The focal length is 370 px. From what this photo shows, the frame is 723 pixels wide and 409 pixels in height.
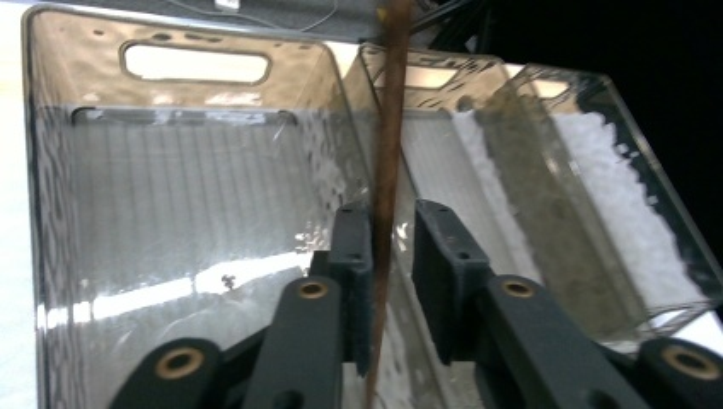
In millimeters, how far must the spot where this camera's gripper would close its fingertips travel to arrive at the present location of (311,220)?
162

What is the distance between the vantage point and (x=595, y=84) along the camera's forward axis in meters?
0.43

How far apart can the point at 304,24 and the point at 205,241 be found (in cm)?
127.1

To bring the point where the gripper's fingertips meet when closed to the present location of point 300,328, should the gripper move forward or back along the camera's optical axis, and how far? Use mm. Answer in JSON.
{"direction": "back", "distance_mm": 54}

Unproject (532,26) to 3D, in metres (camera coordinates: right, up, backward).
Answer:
(0.574, 0.599, -1.230)

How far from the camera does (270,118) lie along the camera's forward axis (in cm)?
28.8

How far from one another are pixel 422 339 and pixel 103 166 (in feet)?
0.70

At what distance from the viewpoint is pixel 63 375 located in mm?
145

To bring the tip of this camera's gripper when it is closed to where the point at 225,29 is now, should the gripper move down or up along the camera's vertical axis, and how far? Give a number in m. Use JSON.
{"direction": "up", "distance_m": 0.109}

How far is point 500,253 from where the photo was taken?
342 mm

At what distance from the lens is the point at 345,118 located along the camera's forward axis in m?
0.23

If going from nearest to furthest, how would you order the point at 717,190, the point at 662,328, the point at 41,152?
the point at 41,152 → the point at 662,328 → the point at 717,190

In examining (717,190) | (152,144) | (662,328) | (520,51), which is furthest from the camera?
(520,51)

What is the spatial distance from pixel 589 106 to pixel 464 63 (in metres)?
0.23

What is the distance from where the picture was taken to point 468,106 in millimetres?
376

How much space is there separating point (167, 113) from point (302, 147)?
97 mm

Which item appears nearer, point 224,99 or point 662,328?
point 224,99

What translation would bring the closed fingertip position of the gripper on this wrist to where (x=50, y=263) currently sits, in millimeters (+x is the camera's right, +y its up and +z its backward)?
(-129, -15, -28)

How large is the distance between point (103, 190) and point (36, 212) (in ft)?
0.28

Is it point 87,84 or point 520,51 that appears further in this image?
point 520,51

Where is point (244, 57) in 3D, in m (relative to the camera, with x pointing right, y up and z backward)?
(-0.073, 0.093, -0.232)

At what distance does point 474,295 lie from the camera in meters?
0.07

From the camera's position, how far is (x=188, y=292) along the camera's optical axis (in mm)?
217

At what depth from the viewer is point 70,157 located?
213 millimetres

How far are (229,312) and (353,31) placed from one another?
4.632 feet

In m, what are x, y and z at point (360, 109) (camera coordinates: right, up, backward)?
(0.000, 0.068, -0.263)

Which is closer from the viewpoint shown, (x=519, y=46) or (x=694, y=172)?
(x=694, y=172)
